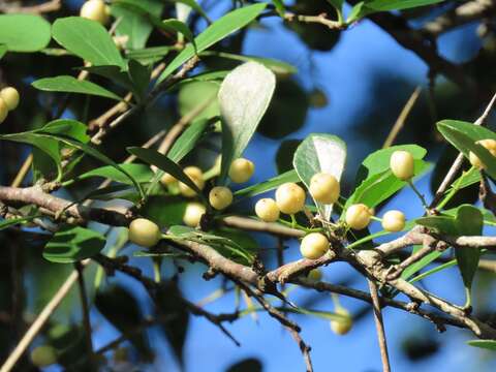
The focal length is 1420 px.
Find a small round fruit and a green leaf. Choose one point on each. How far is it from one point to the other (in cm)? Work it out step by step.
Small round fruit: at (144, 233), depth ~ 31.4 cm
Green leaf: at (243, 109), depth ~ 32.2 cm
Gap across the image ~ 3.6 cm
Depth gap = 32.2 - 31.4 = 0.8 cm
Distance = sqrt(gap across the image**2 + depth gap**2) = sqrt(3.6**2 + 0.8**2) = 3.7 cm
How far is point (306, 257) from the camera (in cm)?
28.5
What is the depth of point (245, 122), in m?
0.321
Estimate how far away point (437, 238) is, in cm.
27.0
